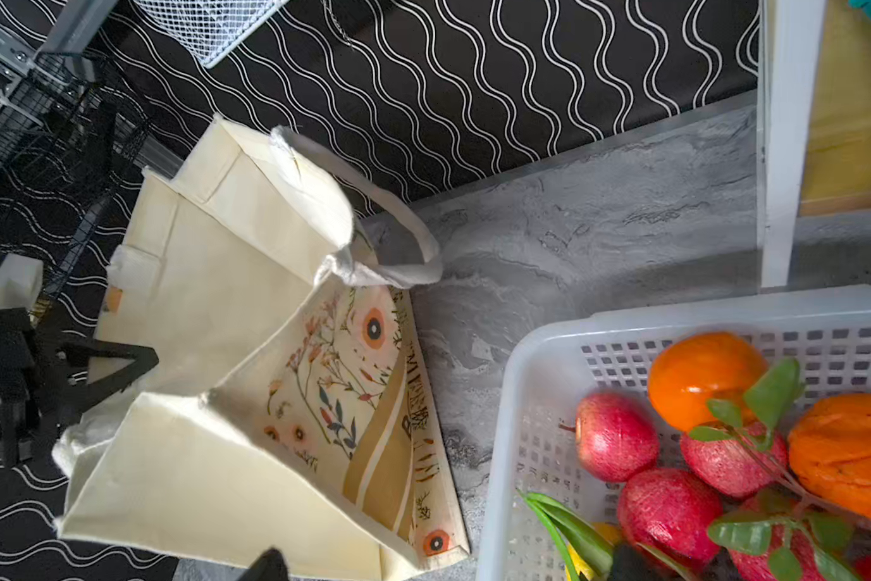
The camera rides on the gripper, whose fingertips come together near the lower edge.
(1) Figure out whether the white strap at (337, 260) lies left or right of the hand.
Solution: Should be left.
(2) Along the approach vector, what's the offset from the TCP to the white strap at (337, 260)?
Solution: Still 9.1in.
